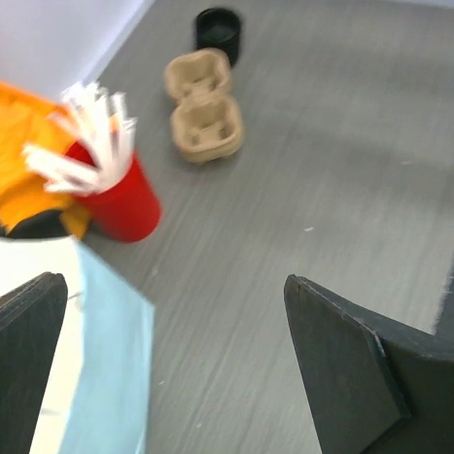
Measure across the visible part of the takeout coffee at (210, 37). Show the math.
Actual size ≈ 7.9 cm
Endpoints: (195, 37), (240, 37)
Apparent size = 240 - 195 = 45 px
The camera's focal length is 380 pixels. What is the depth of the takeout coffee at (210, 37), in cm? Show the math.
Depth = focal length * actual size / apparent size = 380 * 7.9 / 45 = 66.7 cm
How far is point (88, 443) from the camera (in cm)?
30.6
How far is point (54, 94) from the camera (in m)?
0.759
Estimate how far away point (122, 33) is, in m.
0.836
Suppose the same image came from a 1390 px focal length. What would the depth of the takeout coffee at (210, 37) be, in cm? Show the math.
Depth = focal length * actual size / apparent size = 1390 * 7.9 / 45 = 244.0 cm
